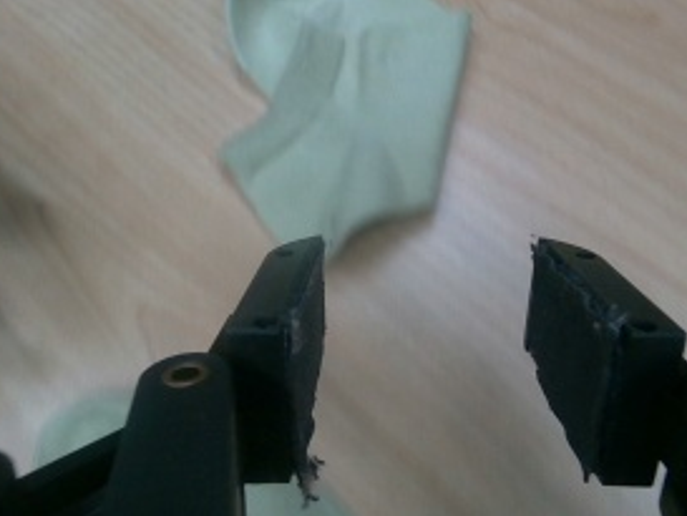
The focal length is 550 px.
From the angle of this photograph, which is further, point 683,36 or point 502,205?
point 683,36

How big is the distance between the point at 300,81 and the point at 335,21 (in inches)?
1.33

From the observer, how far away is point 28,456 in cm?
16.9

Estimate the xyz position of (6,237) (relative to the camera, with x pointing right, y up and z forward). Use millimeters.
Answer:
(-118, 7, 198)

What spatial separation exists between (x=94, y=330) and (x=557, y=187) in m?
0.166

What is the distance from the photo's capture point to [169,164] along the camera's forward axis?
20.6 centimetres

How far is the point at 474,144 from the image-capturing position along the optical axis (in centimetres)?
20.1

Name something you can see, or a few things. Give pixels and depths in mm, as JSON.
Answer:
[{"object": "flat sock", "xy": [79, 426], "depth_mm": 171}]

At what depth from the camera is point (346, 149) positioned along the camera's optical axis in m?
0.196

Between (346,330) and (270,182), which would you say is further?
(270,182)

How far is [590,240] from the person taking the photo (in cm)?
18.4

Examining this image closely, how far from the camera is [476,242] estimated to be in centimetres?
18.6

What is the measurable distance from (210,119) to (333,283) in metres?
0.083

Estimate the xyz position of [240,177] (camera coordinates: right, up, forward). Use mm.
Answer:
(-37, 29, 201)

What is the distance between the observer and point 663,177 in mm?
191

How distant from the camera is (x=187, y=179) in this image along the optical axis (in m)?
0.203

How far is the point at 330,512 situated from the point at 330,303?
0.063 meters

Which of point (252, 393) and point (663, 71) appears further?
point (663, 71)
